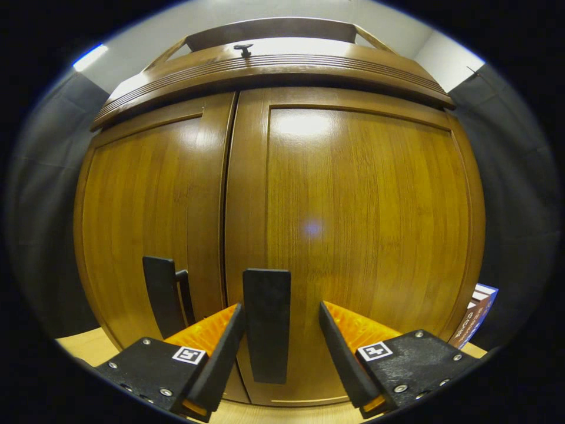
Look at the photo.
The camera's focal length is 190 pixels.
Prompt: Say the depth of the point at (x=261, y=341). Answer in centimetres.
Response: 11.4 cm or so.

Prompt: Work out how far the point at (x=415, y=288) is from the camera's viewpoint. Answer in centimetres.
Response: Around 13.3 cm.

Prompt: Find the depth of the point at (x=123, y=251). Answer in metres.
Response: The point at (x=123, y=251) sits about 0.162 m away.

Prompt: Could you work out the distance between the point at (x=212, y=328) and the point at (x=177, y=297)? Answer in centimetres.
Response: Straight line: 5.5 cm.

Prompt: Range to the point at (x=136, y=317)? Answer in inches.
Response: 6.0 in, roughly.

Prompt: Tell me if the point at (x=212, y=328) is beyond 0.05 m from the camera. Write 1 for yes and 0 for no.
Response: 1

